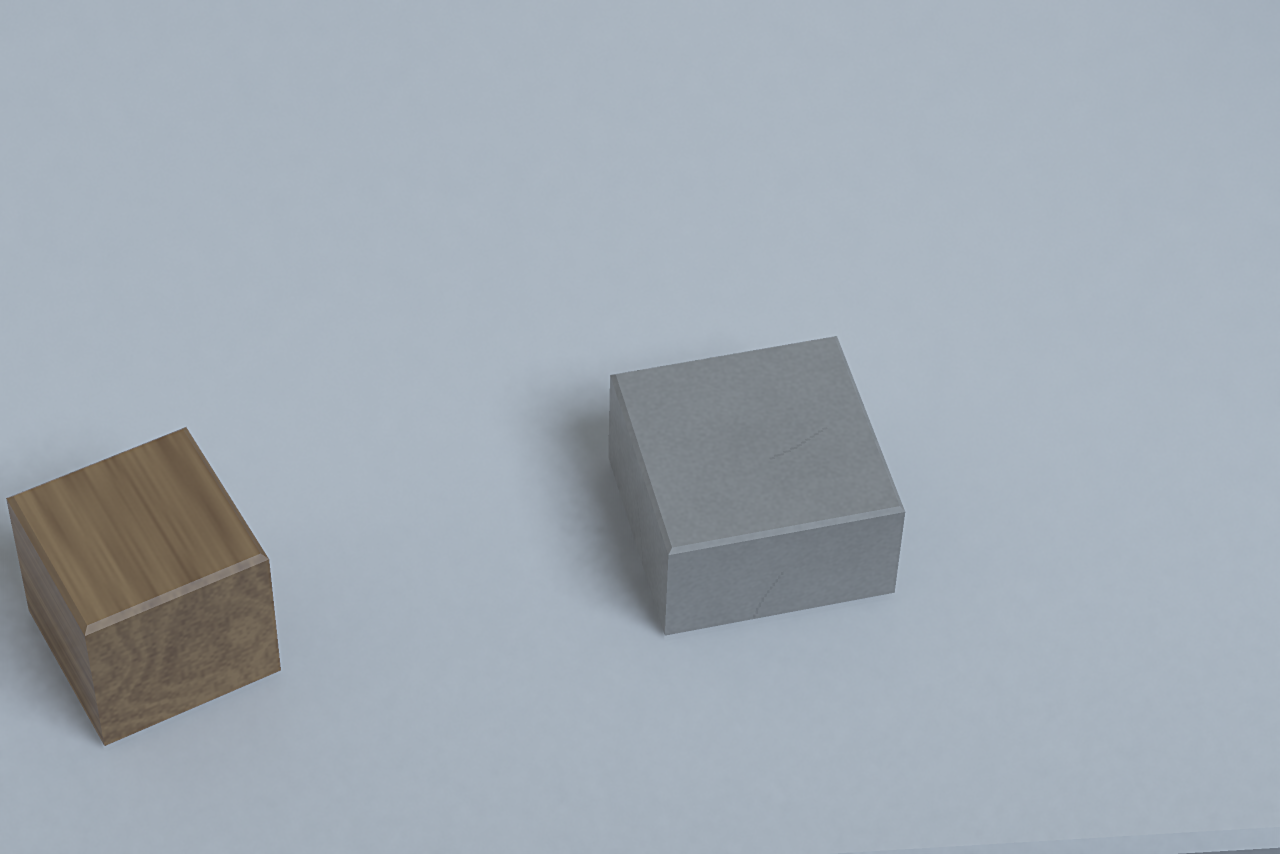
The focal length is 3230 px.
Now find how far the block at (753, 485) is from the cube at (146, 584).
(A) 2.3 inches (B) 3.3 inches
(B)
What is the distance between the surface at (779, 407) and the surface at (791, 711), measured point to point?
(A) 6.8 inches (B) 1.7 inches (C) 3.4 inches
(B)
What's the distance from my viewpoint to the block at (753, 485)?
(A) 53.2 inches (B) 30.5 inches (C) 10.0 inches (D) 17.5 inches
(D)
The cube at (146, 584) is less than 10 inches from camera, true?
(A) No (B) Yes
(A)
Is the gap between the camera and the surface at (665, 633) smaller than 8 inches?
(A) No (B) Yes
(A)
